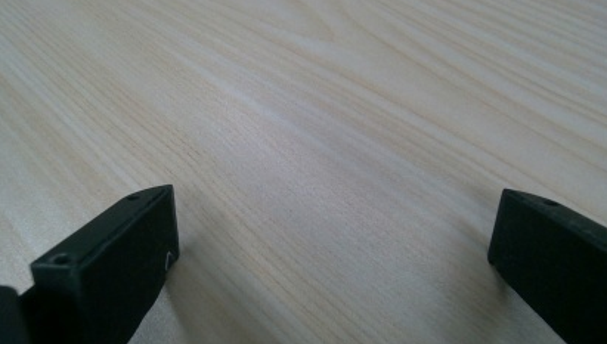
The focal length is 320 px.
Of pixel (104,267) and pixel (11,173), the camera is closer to pixel (104,267).
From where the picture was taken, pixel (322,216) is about 4.1 inches away.
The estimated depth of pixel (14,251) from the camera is 3.9 inches.
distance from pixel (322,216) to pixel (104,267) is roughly 2.5 inches
